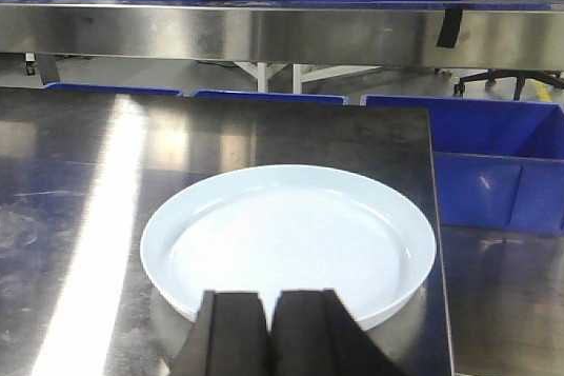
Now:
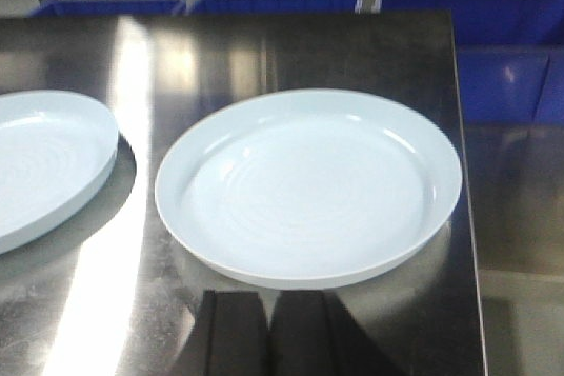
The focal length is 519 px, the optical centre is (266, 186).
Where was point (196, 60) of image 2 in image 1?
[188, 137]
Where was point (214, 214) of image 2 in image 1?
[196, 271]
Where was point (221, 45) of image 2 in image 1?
[214, 126]
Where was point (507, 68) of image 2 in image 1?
[483, 174]
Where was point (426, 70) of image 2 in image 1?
[405, 157]
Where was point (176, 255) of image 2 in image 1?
[154, 308]
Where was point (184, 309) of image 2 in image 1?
[159, 359]
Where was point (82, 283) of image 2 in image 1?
[56, 330]
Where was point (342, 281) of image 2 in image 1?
hidden
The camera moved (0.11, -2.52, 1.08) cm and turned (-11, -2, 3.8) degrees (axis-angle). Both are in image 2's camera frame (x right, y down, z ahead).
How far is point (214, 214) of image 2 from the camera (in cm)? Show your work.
Match in image 1: (196, 271)
Lens distortion: small
With the camera's turn undone = (196, 271) rotated by (11, 2, -3.8) degrees = (218, 174)
Disparity in y = 174 - 214 = -40 px
Pixels from centre = 174 - 186 = -12 px
Depth = (focal length * move down - pixels from centre * move ahead) / disparity = (519 * (-2.52) - (-12) * 1.08) / (-40) = (-1307.88 - (-12.96)) / (-40) = -1294.92 / (-40) = 32.4 cm
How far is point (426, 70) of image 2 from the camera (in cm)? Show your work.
Match in image 1: (405, 157)
Lens distortion: small
With the camera's turn undone = (405, 157) rotated by (11, 2, -3.8) degrees = (424, 44)
Disparity in y = 44 - 70 = -26 px
Pixels from centre = 44 - 186 = -142 px
Depth = (focal length * move down - pixels from centre * move ahead) / disparity = (519 * (-2.52) - (-142) * 1.08) / (-26) = (-1307.88 - (-153.36)) / (-26) = -1154.52 / (-26) = 44.4 cm
